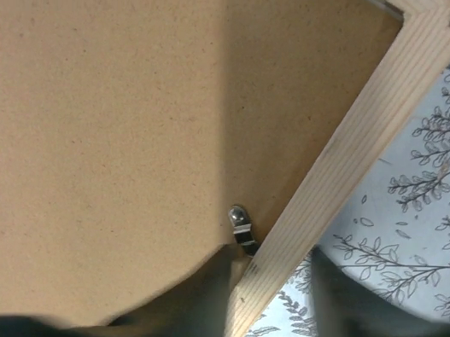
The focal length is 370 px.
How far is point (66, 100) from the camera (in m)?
0.143
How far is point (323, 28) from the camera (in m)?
0.111
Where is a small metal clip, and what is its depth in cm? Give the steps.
Position in the image: (239, 217)
Endpoints: (234, 205), (252, 256)
Span in pixels = sqrt((252 - 234)^2 + (256 - 205)^2) = 54 px
Real span ≈ 2.3 cm
Distance = focal length * real span / span in pixels = 370 * 2.3 / 54 = 15.8 cm
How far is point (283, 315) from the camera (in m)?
0.174
